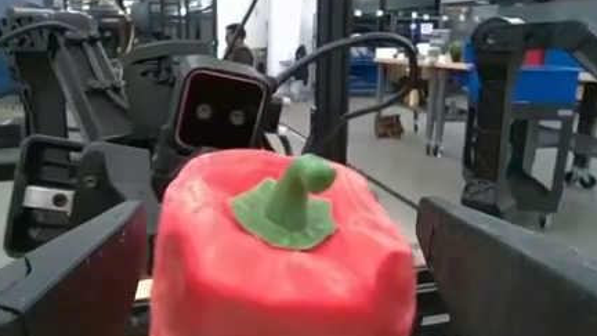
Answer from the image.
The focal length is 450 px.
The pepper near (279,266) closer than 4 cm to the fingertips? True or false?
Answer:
true
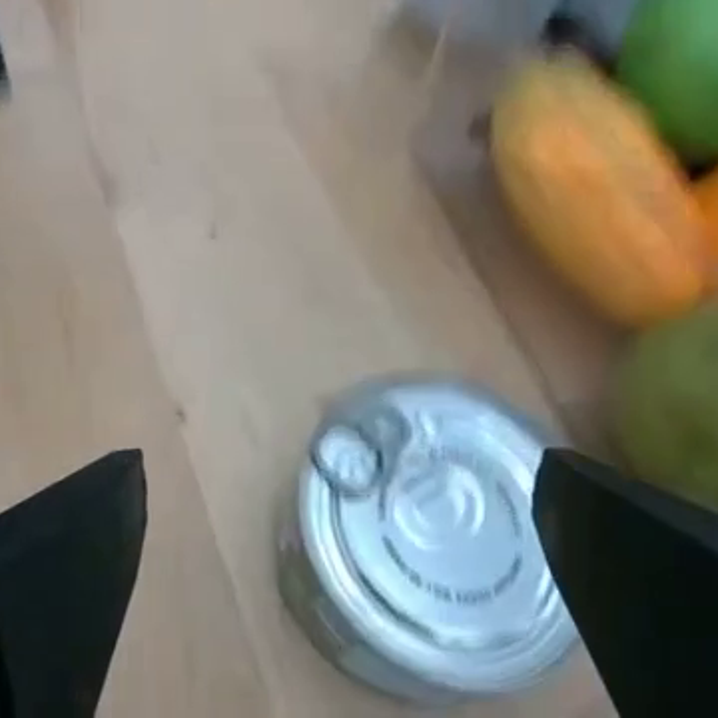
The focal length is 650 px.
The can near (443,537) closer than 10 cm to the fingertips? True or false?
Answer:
true
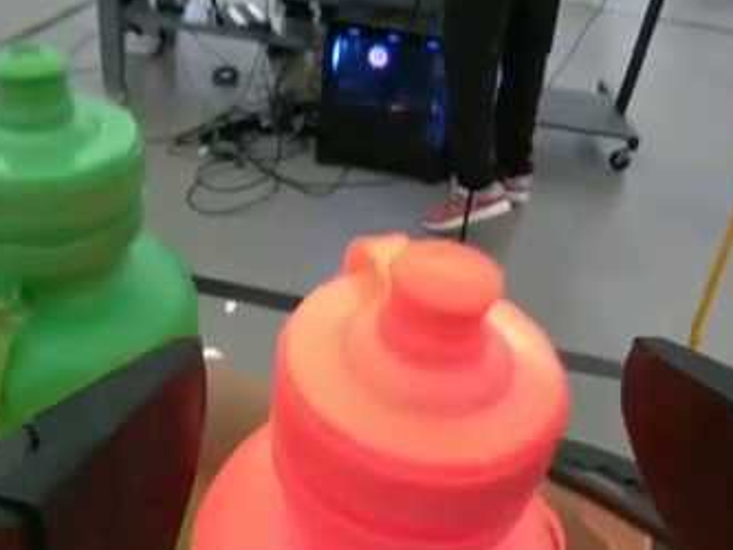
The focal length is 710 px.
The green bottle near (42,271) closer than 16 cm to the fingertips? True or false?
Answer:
true
